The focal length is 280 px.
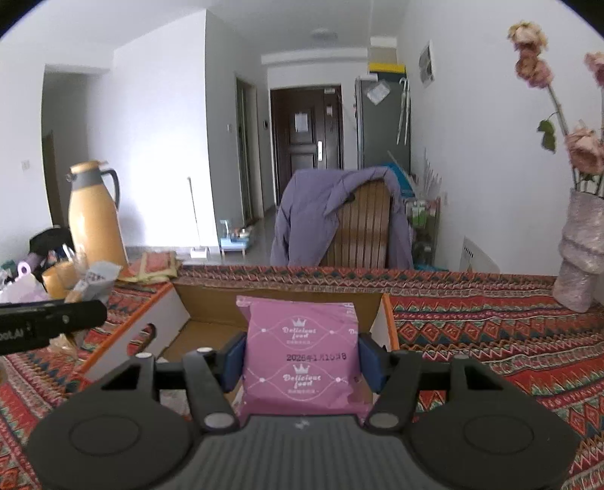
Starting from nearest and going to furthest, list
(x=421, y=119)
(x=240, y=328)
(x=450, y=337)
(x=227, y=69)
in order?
(x=450, y=337)
(x=240, y=328)
(x=421, y=119)
(x=227, y=69)

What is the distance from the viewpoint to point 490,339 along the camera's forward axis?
351 mm

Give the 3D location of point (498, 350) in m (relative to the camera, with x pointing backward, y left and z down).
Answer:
(-0.324, -0.284, 0.113)

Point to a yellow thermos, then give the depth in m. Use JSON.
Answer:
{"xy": [96, 219], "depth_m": 0.533}

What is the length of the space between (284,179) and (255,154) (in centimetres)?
89.6

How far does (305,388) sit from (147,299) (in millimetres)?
515

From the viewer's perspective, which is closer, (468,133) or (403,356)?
(403,356)

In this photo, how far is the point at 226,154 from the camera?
113.52 inches

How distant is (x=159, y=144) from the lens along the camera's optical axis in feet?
8.054

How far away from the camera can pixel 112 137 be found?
2461 millimetres

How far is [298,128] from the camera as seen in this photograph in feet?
13.898

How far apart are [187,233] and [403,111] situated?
263.2 cm

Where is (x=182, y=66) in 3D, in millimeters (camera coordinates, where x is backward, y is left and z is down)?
(-2075, 1224, -2090)

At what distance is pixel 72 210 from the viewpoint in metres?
0.505

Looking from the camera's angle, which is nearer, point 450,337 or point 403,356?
point 403,356

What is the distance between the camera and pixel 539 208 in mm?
660

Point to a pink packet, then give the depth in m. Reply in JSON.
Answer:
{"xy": [302, 351], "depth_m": 0.125}

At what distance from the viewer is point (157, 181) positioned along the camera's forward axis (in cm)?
263.4

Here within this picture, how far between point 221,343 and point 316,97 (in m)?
4.666
